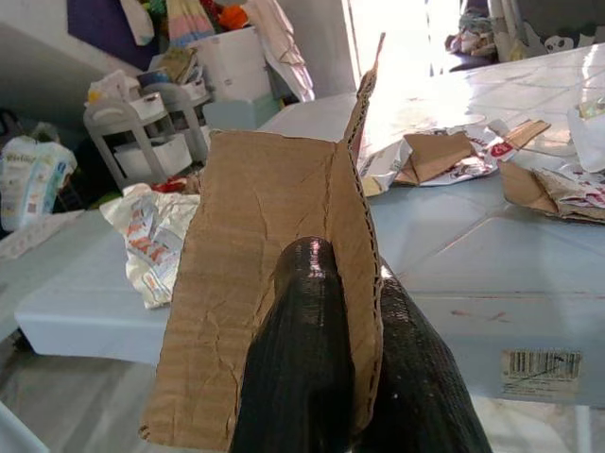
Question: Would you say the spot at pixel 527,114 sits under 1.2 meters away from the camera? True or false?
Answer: True

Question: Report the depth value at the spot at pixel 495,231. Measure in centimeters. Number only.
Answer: 27.2

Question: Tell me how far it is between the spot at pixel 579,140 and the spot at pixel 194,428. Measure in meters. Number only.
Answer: 0.377

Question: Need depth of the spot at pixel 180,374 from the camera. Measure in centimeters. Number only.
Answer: 12.1

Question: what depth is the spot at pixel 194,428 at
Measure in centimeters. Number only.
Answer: 11.4

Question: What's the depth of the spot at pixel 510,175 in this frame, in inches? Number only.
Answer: 11.8

